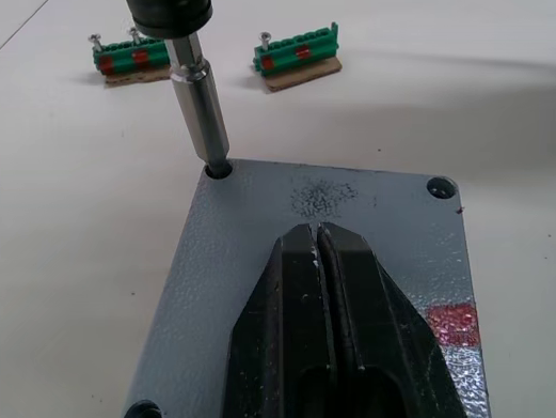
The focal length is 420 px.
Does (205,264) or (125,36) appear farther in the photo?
(125,36)

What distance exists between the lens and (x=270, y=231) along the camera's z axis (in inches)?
4.17

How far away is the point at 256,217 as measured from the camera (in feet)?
0.357

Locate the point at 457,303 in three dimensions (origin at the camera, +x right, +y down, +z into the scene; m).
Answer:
(0.040, 0.021, 0.094)

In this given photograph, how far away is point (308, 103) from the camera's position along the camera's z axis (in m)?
0.224

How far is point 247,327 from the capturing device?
0.072 metres

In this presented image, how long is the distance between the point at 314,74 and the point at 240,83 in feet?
0.135

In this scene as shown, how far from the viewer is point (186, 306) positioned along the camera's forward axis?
0.312ft

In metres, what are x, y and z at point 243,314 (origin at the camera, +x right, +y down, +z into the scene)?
(-0.006, 0.019, 0.076)

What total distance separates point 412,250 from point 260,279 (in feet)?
0.130

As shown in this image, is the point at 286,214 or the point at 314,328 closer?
the point at 314,328

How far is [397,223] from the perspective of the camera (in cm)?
10.7

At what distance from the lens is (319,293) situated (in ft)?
0.240

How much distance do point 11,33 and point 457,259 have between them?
0.311 meters

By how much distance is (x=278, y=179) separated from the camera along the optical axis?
0.381 feet

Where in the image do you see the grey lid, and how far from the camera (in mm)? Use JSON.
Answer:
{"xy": [253, 244], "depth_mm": 104}

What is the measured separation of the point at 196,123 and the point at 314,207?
0.120ft
